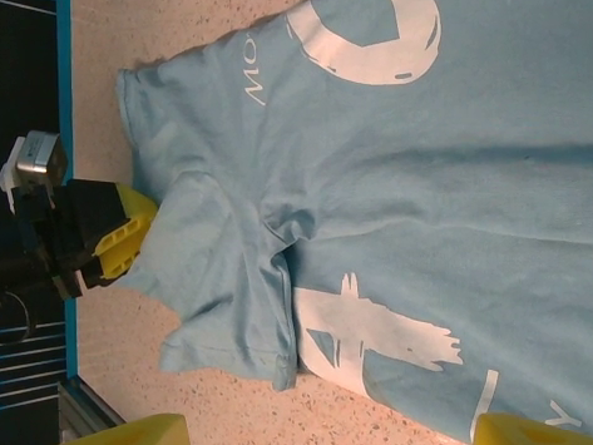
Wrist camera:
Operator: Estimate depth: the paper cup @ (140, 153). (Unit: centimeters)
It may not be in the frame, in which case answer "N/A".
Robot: N/A
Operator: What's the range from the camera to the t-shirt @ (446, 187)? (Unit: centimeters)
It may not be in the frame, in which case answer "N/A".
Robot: 21.7 centimeters
